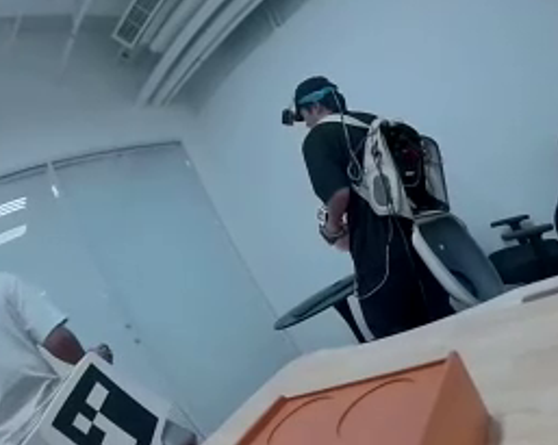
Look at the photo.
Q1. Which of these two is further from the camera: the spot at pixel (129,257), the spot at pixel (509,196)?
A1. The spot at pixel (129,257)

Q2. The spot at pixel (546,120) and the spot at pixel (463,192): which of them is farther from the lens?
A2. The spot at pixel (463,192)

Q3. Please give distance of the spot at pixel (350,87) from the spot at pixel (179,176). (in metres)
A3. About 1.44 m

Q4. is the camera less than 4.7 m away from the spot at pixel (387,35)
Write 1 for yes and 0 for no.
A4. 1

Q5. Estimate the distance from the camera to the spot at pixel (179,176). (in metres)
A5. About 2.79 m

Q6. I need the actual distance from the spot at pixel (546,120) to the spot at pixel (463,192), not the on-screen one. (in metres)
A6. About 0.64 m

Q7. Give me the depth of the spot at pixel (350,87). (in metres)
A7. About 2.17 m

